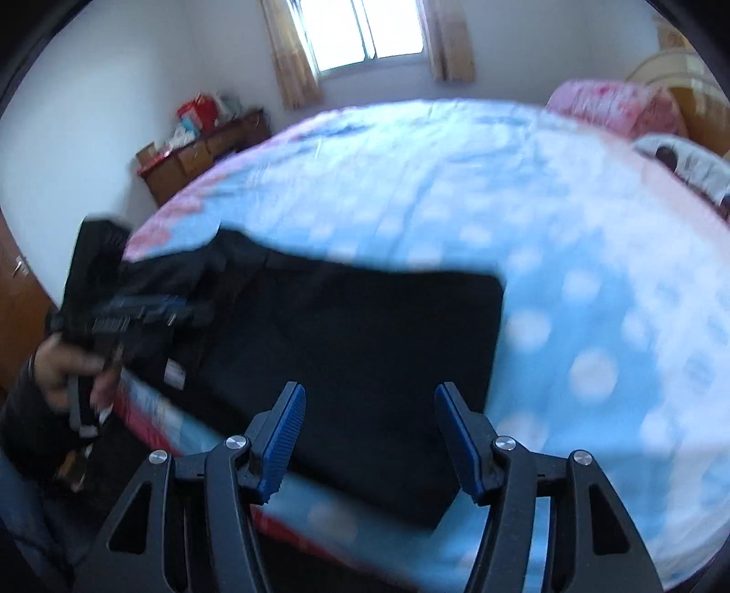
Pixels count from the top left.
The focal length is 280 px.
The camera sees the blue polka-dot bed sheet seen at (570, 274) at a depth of 174 millimetres.
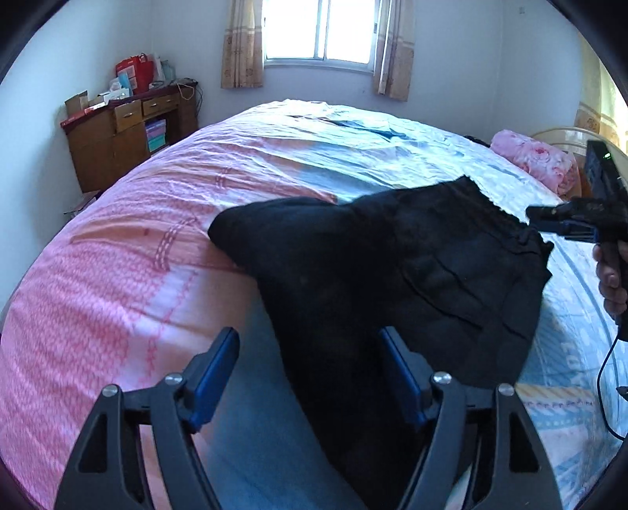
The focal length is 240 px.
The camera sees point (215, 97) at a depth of 1694 millimetres.
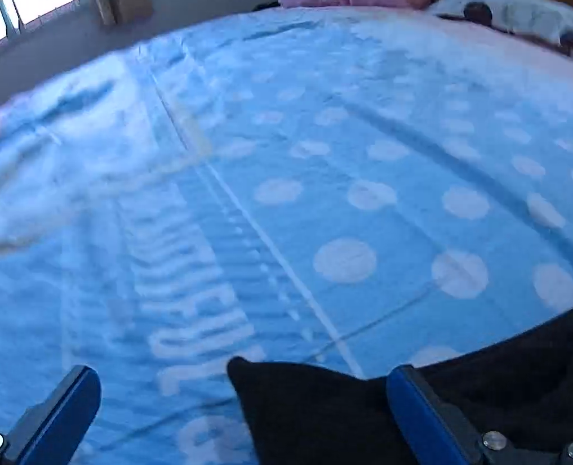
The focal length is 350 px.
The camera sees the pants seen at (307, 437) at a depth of 90 millimetres.
